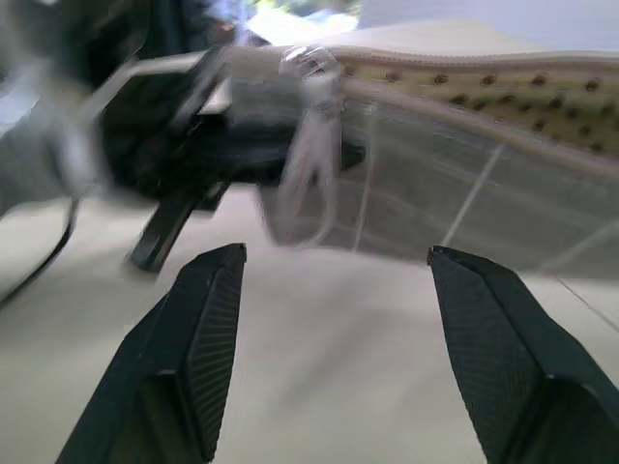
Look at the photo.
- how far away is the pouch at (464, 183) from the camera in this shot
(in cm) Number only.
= 15.0
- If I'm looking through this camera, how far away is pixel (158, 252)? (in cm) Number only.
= 15.6
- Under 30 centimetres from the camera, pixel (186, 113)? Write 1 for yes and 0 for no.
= 1
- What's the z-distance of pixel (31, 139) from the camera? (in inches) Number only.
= 5.9
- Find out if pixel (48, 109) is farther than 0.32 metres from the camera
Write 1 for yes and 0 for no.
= 0
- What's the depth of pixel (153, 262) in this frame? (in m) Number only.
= 0.158
